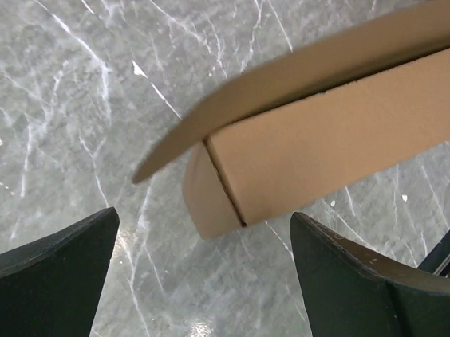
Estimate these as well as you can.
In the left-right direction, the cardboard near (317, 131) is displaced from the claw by 7.0 centimetres to the right.
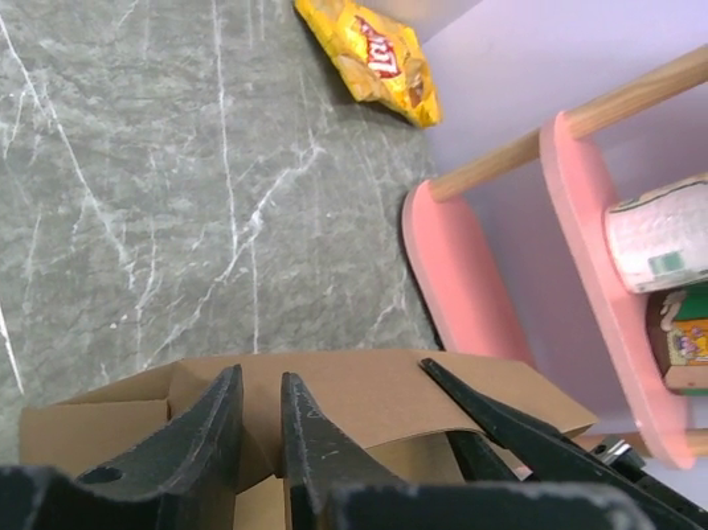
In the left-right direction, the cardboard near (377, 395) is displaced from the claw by 4.1 centimetres to the right.
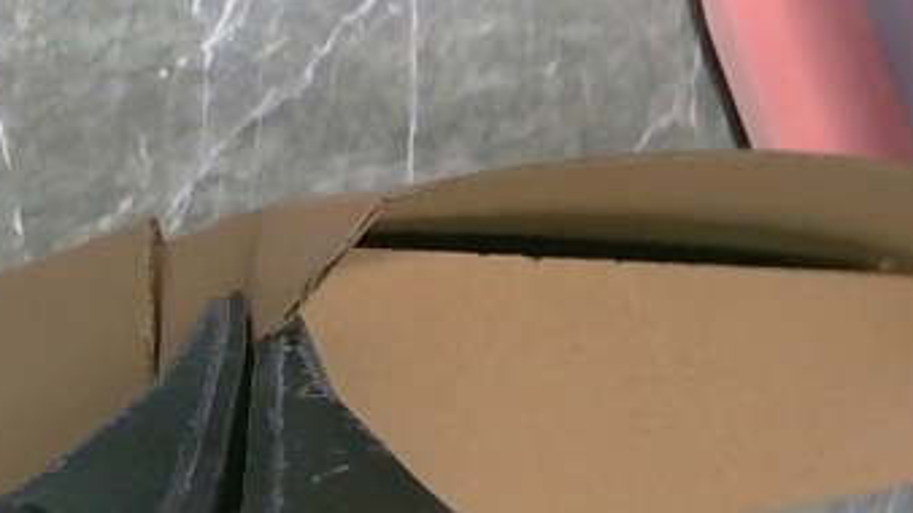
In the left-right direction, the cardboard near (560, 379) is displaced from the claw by 5.9 centimetres to the right.
